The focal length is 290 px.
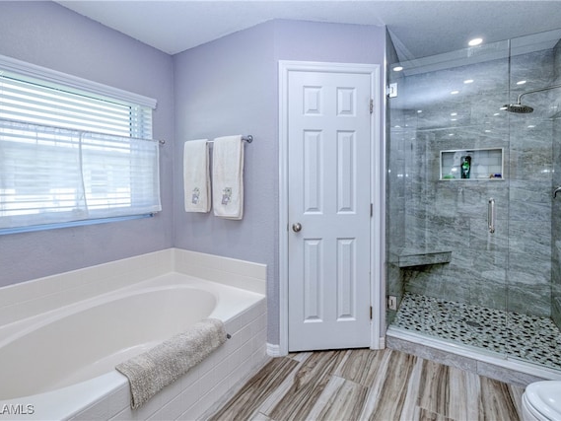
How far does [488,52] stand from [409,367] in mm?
2633

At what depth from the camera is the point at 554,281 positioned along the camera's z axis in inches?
91.5

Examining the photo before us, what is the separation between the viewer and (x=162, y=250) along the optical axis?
2524mm

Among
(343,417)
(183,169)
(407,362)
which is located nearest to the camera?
(343,417)

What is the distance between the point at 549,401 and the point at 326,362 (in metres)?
1.19

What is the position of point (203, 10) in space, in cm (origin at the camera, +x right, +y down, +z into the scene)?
(-50, -131, 189)

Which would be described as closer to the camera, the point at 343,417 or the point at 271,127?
the point at 343,417

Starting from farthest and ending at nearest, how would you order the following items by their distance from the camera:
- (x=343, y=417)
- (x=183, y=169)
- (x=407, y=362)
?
(x=183, y=169)
(x=407, y=362)
(x=343, y=417)

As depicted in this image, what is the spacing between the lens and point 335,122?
2046 millimetres

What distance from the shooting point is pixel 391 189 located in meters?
2.29

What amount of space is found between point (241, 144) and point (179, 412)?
163 cm

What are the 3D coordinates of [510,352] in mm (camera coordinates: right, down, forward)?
(1549, 957, 1932)

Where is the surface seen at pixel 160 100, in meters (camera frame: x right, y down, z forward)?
(-1.02, -0.94, 2.44)

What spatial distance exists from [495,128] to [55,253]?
3625 mm

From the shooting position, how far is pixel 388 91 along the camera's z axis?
2174 millimetres

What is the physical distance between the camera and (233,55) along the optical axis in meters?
2.18

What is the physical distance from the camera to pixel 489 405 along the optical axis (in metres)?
1.60

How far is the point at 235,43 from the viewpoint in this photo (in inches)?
85.2

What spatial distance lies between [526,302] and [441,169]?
139 cm

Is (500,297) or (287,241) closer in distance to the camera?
(287,241)

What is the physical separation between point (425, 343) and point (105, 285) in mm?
2345

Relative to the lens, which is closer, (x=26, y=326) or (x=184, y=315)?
(x=26, y=326)

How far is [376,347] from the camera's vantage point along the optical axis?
84.3 inches
